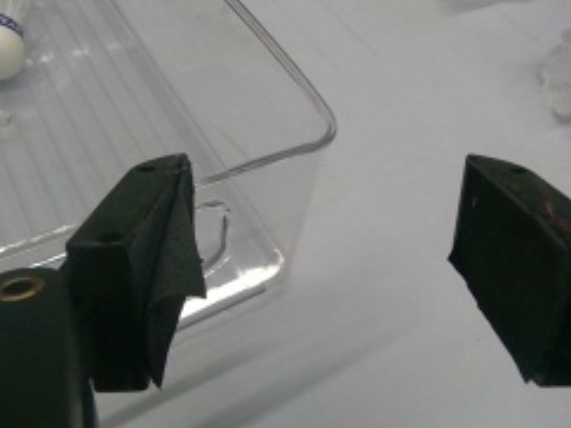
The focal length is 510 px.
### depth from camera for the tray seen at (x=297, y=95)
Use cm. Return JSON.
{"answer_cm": 27.0}

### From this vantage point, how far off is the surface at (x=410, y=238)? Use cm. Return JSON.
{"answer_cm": 22.2}

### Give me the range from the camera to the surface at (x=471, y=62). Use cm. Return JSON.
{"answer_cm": 31.4}

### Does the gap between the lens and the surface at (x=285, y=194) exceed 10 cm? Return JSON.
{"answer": true}

